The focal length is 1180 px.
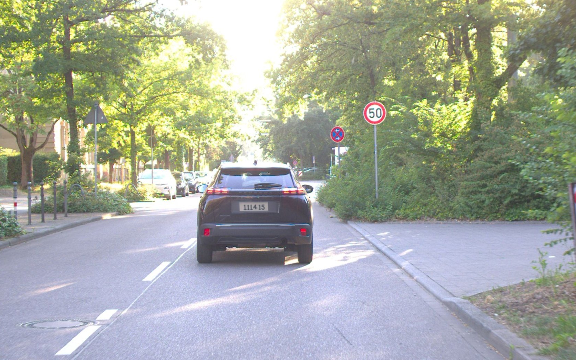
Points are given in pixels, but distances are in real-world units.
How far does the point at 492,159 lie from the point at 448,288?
14.2m

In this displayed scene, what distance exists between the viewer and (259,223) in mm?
16985

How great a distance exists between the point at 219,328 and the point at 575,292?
3513 millimetres

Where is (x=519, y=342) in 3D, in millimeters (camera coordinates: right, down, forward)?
(1892, 1322, 9659)

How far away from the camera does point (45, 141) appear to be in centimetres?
7579

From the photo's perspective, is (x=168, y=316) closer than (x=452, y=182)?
Yes

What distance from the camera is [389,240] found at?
2246 centimetres

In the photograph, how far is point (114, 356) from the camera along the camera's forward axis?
9.61 m

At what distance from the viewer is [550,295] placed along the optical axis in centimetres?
1201

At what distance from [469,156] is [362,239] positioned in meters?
9.25

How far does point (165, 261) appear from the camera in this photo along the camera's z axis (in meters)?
18.3

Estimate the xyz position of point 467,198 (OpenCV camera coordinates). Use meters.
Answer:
(4.33, 0.43, 28.52)

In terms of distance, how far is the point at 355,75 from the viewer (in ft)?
160

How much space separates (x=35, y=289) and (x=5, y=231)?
935 cm

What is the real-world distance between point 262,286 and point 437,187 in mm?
15969

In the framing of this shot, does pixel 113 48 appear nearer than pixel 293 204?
No

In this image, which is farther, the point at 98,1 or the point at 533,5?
the point at 98,1

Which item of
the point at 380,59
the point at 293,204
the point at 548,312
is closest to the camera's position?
the point at 548,312

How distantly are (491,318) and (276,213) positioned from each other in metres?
6.39

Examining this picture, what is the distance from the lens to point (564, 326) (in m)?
9.88

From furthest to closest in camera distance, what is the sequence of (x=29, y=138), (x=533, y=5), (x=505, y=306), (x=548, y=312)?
(x=29, y=138) → (x=533, y=5) → (x=505, y=306) → (x=548, y=312)

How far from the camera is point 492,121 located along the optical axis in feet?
101

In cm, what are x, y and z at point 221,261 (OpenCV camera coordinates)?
(-99, 119, 1751)
